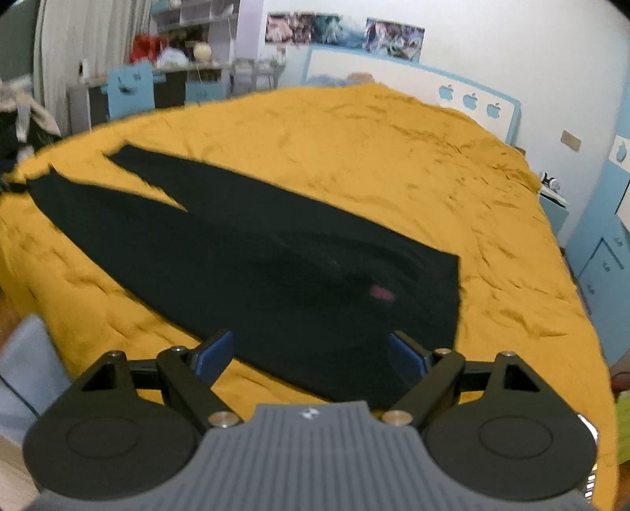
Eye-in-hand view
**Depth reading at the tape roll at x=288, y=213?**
I don't see a tape roll.

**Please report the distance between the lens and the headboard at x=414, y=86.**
1.62 meters

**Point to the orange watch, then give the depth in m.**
The camera can't see the orange watch from here.

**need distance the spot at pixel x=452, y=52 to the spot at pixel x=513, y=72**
0.44 meters

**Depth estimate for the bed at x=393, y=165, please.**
0.85 meters

